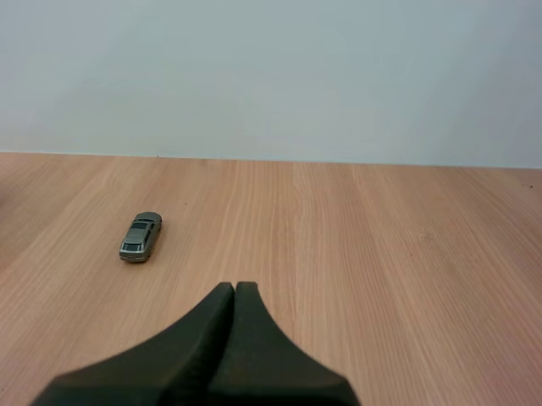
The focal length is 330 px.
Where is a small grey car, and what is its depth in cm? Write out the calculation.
Location: (141, 236)
Endpoints: (128, 231), (154, 243)
Size in pixels = √((154 − 128)² + (243 − 231)²) = 29 px
True size ≈ 2.7 cm
Distance from the camera = focal length × true size / size in pixels = 330 × 2.7 / 29 = 30.7 cm
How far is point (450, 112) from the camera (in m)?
0.442
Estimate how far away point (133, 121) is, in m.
0.462
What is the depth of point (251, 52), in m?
0.405
